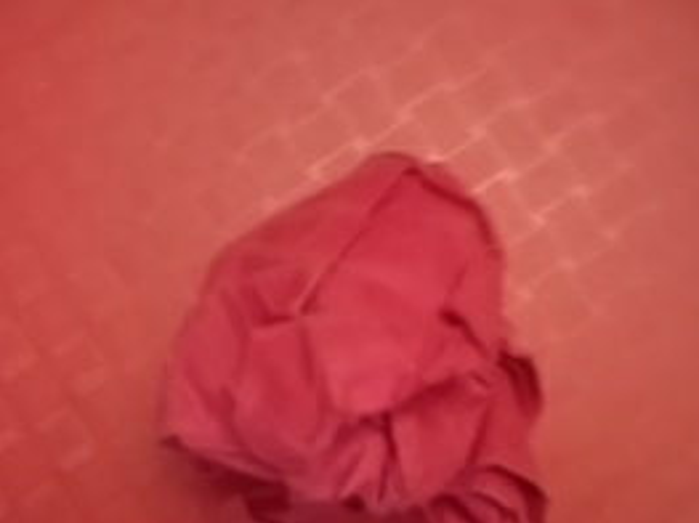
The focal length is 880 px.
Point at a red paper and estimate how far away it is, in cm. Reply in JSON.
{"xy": [349, 373], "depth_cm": 9.4}
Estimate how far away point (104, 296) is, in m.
0.132
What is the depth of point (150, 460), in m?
0.132
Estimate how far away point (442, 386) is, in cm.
10.2
